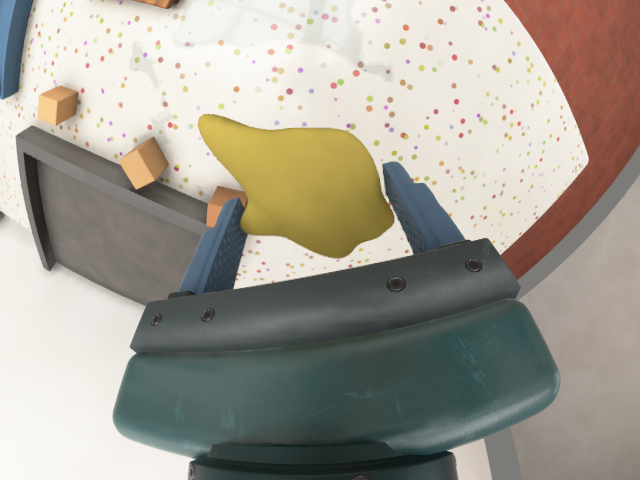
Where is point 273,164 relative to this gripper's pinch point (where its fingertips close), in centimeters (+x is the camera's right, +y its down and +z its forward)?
(-1.7, -0.8, -3.5)

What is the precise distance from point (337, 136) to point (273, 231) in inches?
2.40

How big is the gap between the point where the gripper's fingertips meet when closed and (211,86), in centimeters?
23.6

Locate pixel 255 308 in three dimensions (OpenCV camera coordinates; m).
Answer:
(-0.017, 0.018, 0.064)

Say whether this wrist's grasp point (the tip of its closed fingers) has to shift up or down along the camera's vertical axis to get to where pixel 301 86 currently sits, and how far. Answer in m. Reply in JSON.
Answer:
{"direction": "up", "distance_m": 0.157}

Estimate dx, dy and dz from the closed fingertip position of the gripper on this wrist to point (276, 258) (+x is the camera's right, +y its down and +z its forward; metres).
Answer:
(-0.074, 0.060, 0.316)

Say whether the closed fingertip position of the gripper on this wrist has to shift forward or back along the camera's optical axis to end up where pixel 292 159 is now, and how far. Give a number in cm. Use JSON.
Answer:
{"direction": "back", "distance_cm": 3.4}

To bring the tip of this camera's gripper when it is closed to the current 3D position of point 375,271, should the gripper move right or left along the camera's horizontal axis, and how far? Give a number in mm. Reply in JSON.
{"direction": "right", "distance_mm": 18}

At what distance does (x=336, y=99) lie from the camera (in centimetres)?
28.8

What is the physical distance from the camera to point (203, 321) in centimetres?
6.4

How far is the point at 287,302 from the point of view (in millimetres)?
64

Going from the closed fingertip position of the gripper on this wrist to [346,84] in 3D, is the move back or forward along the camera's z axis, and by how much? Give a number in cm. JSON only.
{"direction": "forward", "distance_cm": 12.5}

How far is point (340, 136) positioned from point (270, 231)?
63 mm

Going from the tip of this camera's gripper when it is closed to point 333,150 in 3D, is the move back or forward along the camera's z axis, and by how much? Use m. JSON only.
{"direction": "back", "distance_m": 0.032}

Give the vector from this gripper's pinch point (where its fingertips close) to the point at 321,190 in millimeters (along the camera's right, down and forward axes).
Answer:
(5, 2, -22)

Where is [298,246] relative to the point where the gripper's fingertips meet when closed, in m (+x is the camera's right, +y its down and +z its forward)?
(-0.032, 0.038, 0.298)

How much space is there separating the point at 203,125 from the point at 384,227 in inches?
4.52

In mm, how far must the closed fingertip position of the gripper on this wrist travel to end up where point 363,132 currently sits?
212

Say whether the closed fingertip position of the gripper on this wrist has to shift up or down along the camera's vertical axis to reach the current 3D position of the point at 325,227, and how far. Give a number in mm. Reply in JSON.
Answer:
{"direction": "down", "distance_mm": 20}

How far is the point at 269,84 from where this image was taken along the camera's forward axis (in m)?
0.271
